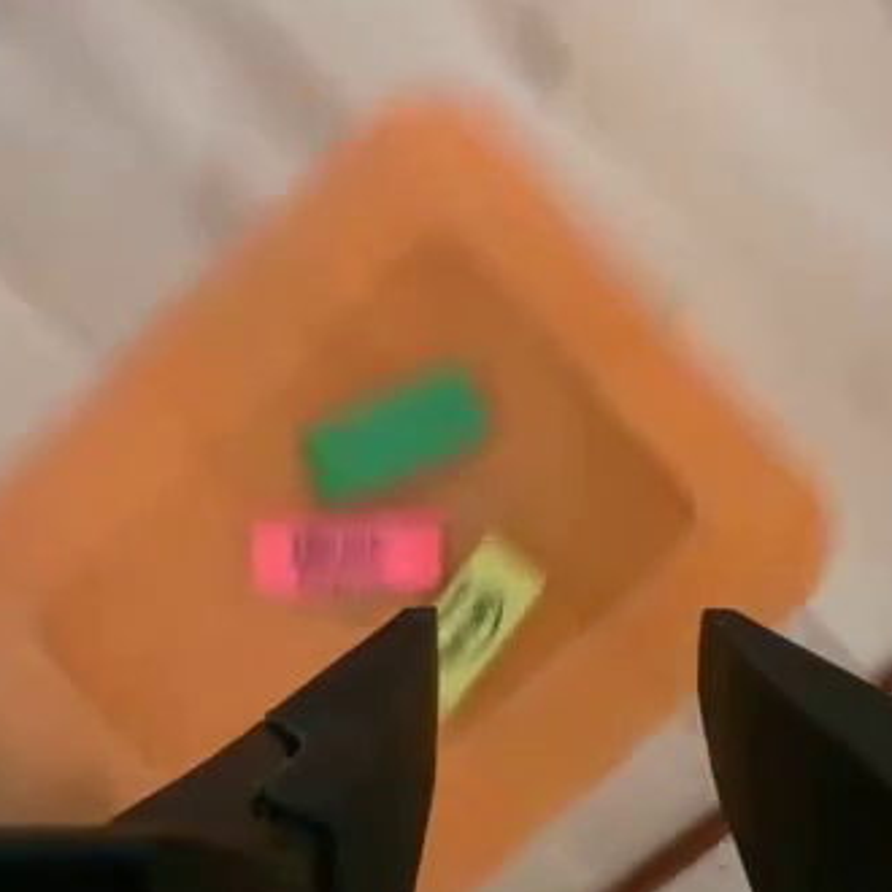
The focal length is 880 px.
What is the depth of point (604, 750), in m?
0.230
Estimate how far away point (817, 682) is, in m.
0.083
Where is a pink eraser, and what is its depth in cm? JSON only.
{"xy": [320, 555], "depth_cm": 22.9}
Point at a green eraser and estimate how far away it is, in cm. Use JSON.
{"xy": [409, 431], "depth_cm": 22.7}
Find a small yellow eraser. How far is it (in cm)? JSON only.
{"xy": [493, 590], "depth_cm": 22.6}
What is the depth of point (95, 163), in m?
0.225
